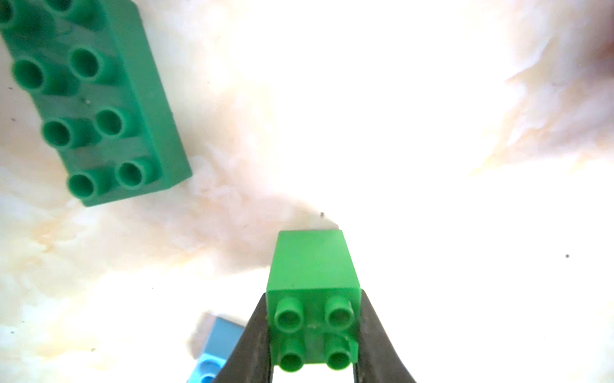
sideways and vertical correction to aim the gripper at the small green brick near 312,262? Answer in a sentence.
Go 0.1cm to the right and 2.7cm up.
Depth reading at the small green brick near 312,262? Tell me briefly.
Maybe 8.1cm.
